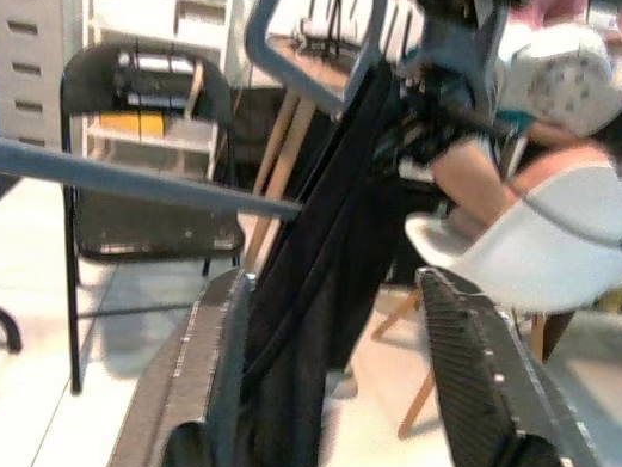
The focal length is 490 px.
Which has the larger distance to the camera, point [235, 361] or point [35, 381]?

point [35, 381]

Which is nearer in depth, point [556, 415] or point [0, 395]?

point [556, 415]

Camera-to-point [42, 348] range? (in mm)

1101

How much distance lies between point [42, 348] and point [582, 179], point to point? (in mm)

1182

